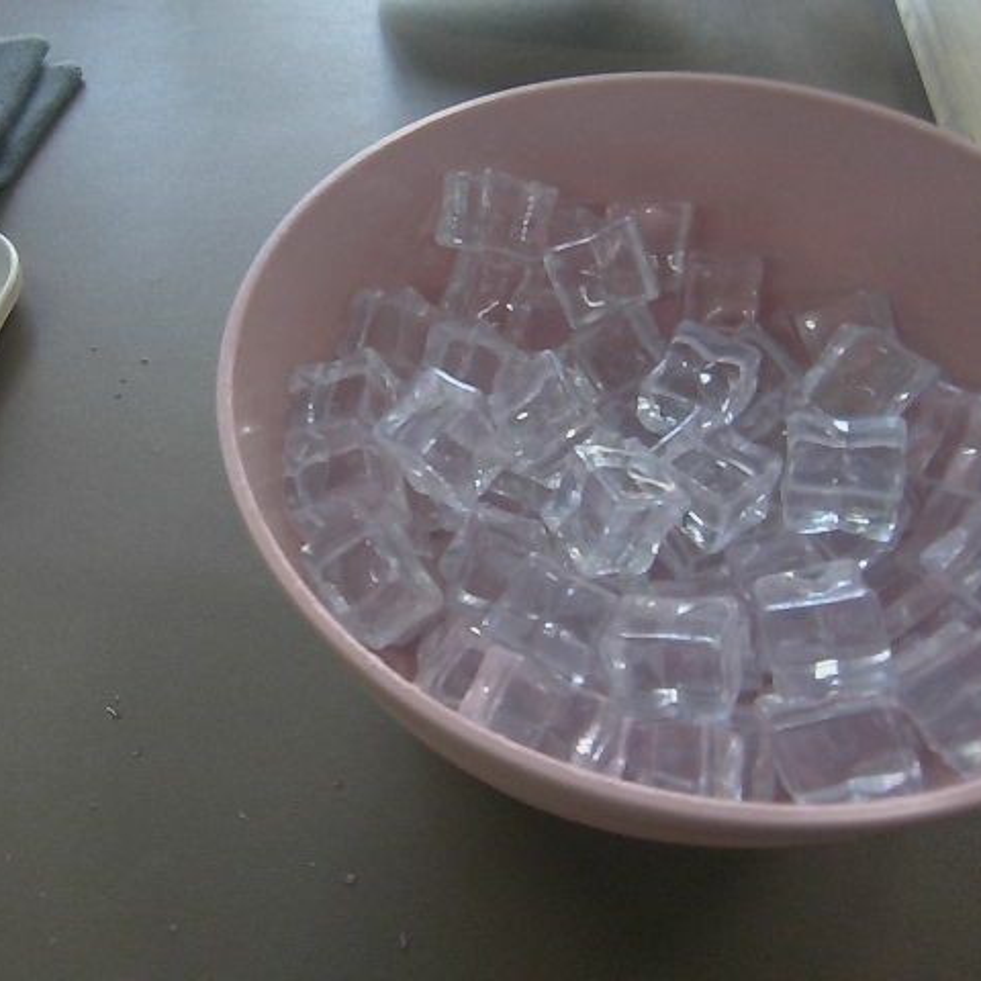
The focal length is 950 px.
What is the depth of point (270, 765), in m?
0.251
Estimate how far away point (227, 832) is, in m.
0.242
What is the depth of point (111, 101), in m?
0.446
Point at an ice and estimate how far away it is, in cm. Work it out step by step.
Pixel: (822, 638)
Opposite edges: (812, 567), (828, 692)
Apparent size = sqrt((828 - 812)^2 + (692 - 567)^2) = 126 px
Actual size ≈ 2.7 cm
Distance from the camera = focal length * actual size / apparent size = 950 * 2.7 / 126 = 20.4 cm
